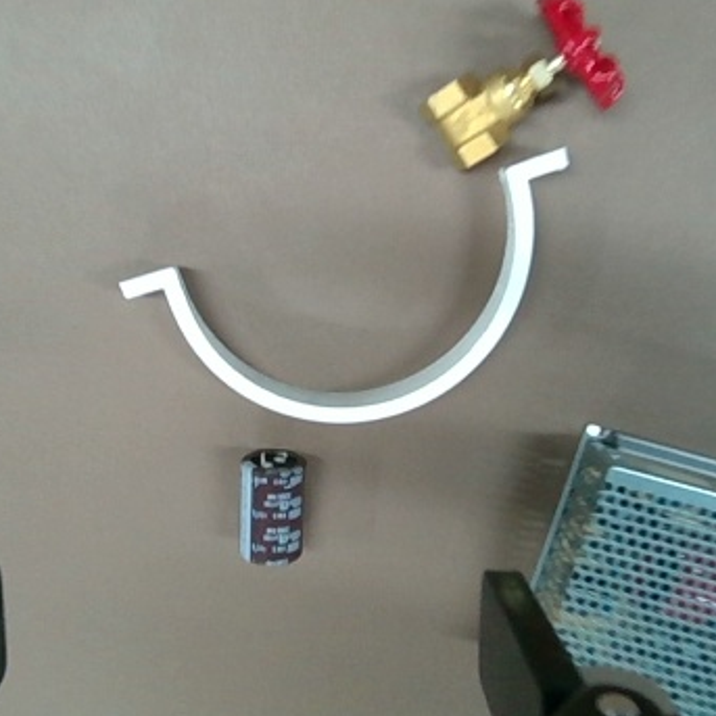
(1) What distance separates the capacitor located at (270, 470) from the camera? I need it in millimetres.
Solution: That's 363 millimetres.
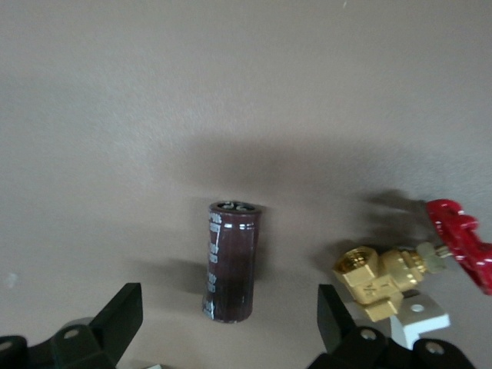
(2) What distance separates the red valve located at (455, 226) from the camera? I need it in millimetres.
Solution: That's 139 millimetres.
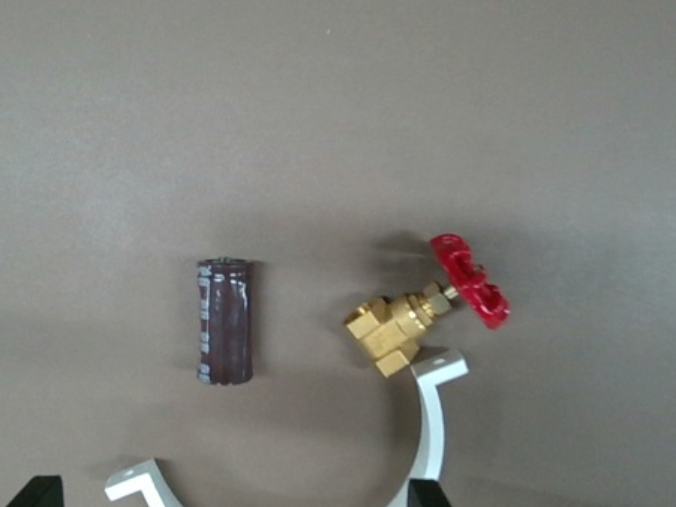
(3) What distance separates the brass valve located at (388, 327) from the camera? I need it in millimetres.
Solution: That's 288 millimetres.
